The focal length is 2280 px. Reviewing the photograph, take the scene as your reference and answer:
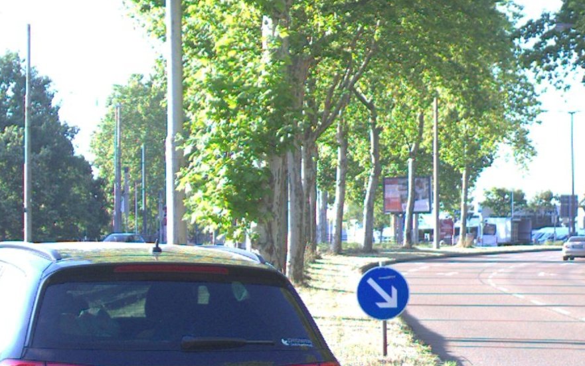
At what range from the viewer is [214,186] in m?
35.7

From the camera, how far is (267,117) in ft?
119

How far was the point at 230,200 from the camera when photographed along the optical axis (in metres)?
35.5

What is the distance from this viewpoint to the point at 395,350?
88.6ft

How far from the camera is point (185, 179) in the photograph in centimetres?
3776

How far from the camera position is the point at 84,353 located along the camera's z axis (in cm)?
943
